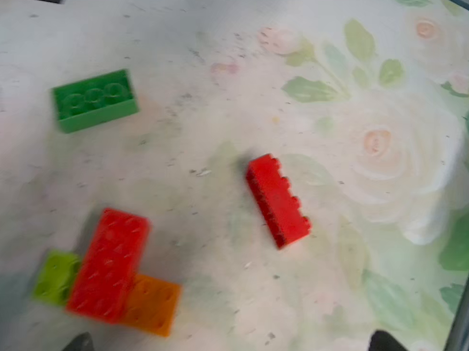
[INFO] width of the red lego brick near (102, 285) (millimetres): 34
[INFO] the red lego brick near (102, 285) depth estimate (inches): 7.9
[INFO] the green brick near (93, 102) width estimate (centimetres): 3.7
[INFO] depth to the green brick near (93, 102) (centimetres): 26.4
